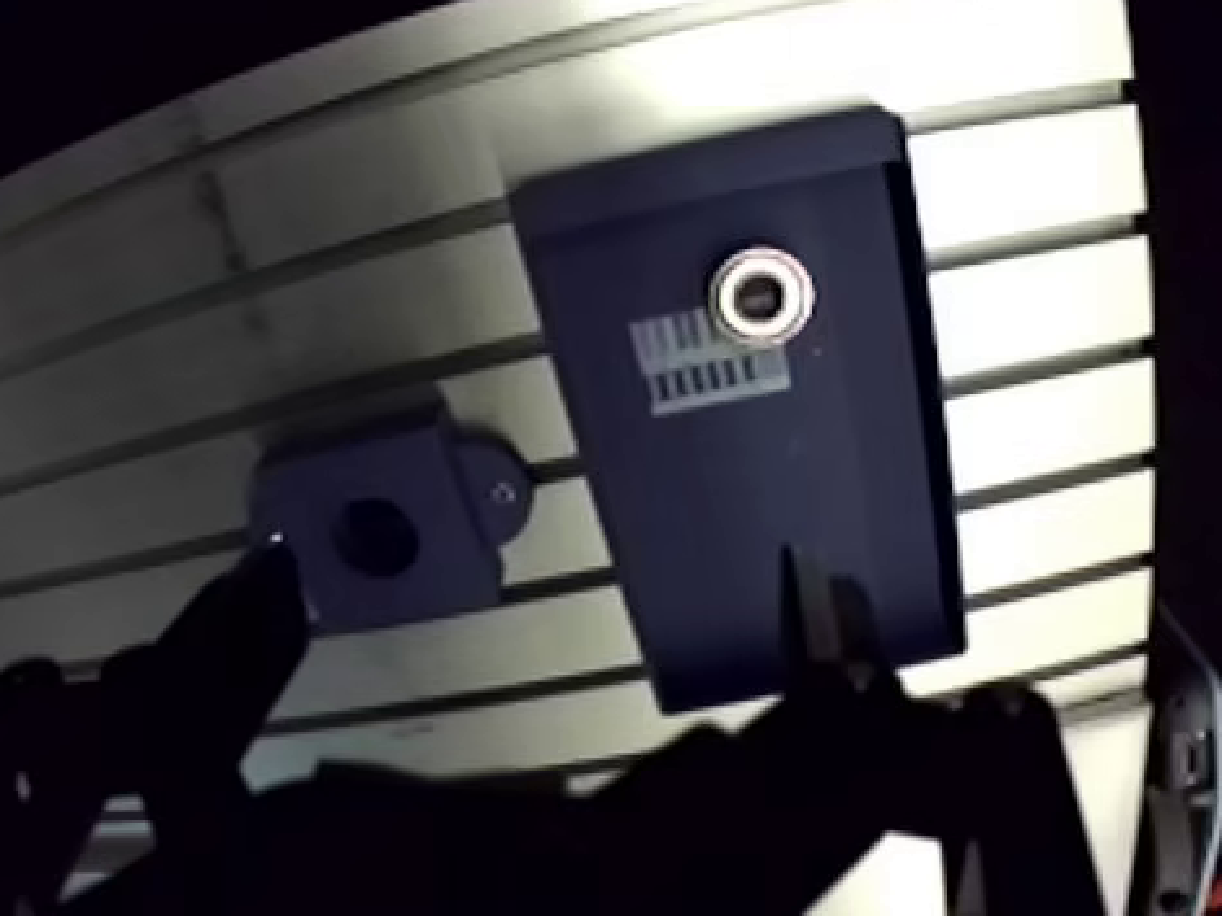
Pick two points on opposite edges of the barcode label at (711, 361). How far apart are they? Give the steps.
Actual size ~ 3.5 cm
Edges: (701, 310), (720, 404)
Size in the image = sqrt((720 - 701)**2 + (404 - 310)**2) = 96 px
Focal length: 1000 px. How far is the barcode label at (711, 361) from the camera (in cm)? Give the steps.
Depth = focal length * actual size / size in the image = 1000 * 3.5 / 96 = 36.5 cm
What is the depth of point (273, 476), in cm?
33.9
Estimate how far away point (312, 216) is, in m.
0.323
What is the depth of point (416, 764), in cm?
43.4
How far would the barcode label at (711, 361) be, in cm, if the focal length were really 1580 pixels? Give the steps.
Depth = focal length * actual size / size in the image = 1580 * 3.5 / 96 = 57.6 cm
